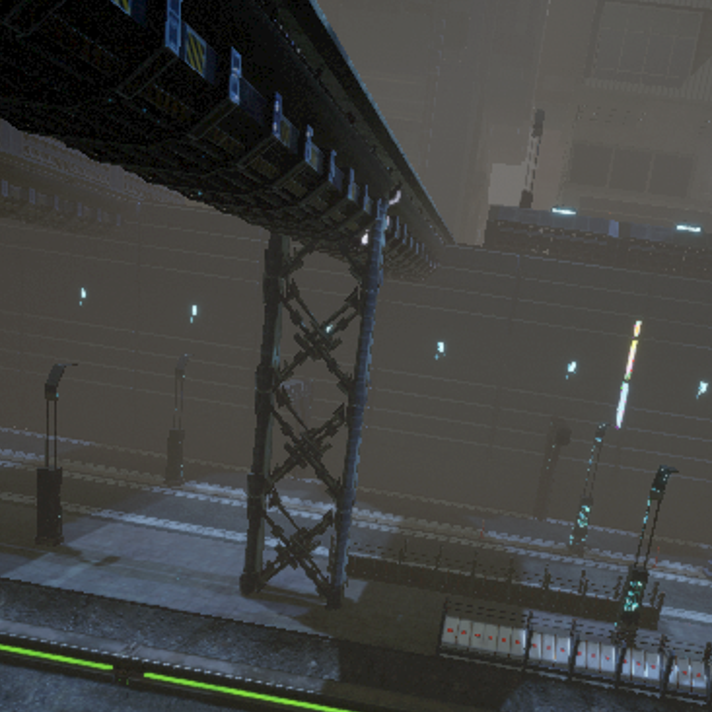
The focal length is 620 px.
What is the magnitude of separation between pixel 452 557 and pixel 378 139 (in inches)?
584

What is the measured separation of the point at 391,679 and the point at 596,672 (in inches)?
211

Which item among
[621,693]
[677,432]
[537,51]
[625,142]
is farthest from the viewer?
[537,51]

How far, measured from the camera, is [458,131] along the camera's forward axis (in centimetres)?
4358

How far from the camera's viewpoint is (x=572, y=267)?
27.8 m

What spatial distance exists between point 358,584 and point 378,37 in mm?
36556

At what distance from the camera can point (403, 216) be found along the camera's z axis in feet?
63.4

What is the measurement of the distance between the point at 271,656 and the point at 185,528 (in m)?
8.23

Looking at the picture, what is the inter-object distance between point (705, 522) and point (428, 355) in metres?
15.5

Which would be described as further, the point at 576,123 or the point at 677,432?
the point at 576,123

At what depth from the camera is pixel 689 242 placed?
27266 millimetres

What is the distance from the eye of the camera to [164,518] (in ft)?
77.9

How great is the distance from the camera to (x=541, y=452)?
28.6 meters

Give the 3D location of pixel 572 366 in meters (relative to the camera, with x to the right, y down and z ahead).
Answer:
(10.09, 0.56, 27.98)

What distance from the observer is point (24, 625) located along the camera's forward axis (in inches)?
637

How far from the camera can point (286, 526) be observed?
78.9ft

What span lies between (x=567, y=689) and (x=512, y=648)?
67.4 inches

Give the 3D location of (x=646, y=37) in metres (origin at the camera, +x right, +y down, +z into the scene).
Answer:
(18.75, -19.87, 41.30)

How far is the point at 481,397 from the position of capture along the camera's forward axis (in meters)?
29.0

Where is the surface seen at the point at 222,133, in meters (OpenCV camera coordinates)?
(-1.55, -2.63, 8.58)

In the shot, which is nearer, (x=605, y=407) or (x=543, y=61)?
(x=605, y=407)

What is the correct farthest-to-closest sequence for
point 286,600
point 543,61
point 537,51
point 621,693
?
point 537,51, point 543,61, point 286,600, point 621,693
